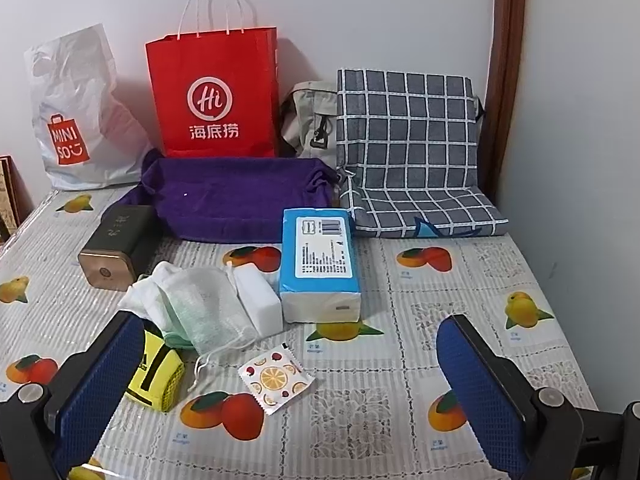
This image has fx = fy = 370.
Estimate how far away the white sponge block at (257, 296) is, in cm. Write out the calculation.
Actual size ≈ 8.9 cm
Edges: (242, 265), (276, 333)
Size in pixels = √((276 − 242)² + (333 − 265)²) = 76 px
Distance = focal length × actual size ÷ size in pixels = 370 × 8.9 ÷ 76 = 43.3 cm
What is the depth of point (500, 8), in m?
0.619
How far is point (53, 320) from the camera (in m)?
0.414
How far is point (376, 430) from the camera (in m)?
0.308
